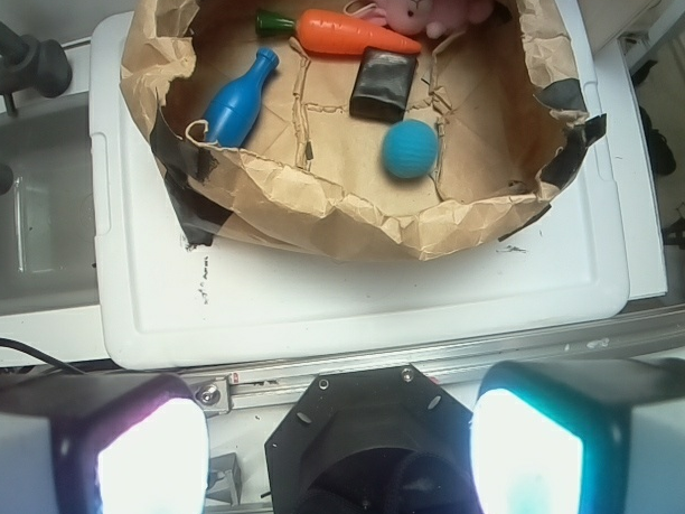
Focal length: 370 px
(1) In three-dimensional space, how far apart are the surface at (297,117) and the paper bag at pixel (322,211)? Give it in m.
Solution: 0.142m.
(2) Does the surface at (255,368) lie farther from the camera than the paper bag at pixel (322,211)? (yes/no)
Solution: Yes.
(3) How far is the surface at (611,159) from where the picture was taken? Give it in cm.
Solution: 28.8cm.
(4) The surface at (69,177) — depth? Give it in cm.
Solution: 27.9cm.
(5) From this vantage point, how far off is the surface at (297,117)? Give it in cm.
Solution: 28.6cm.
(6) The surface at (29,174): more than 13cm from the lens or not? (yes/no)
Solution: Yes.
